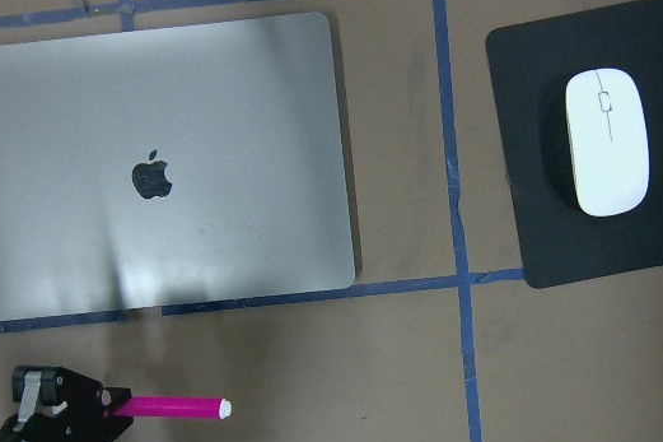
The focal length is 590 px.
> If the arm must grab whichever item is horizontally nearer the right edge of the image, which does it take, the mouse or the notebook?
the mouse
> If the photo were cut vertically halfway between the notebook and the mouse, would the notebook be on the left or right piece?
left
